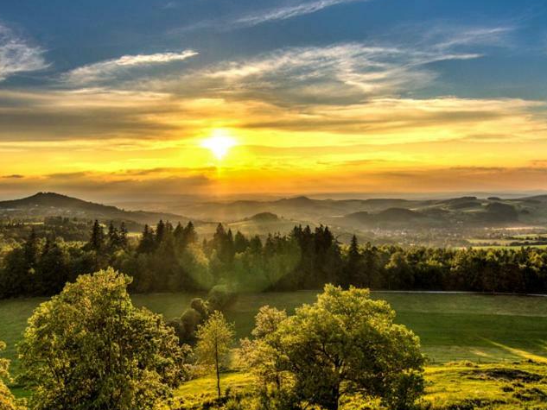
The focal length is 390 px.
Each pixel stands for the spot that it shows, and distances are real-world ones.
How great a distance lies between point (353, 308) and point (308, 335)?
4629mm

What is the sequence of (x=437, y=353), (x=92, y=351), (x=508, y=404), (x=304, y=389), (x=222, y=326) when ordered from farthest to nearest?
(x=437, y=353), (x=222, y=326), (x=508, y=404), (x=304, y=389), (x=92, y=351)

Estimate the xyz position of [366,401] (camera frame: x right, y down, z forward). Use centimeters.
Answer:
(878, 1951, 3839)

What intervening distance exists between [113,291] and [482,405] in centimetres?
3298

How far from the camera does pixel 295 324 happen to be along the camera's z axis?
3388 centimetres

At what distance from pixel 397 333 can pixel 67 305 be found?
2546 centimetres

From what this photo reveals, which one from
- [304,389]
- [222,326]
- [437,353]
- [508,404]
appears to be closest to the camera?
[304,389]

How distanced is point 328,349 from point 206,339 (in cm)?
2302

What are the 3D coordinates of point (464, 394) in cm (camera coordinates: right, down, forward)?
(1780, 1840, 3834)

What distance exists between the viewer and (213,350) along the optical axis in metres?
49.9

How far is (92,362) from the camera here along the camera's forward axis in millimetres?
20634

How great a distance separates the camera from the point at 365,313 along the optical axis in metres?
34.1

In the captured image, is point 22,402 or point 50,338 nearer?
point 50,338

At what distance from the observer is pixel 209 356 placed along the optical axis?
2019 inches

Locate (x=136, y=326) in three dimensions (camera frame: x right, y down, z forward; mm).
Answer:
(-8616, 7737, 23214)

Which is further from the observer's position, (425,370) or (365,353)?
(425,370)

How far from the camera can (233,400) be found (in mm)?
39008

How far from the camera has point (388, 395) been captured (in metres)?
30.3

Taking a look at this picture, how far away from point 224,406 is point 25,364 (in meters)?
22.0

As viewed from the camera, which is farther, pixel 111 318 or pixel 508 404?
pixel 508 404

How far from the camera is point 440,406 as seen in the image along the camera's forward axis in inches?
1368

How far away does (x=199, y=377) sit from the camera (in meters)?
60.2

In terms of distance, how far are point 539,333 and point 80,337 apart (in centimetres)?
8746
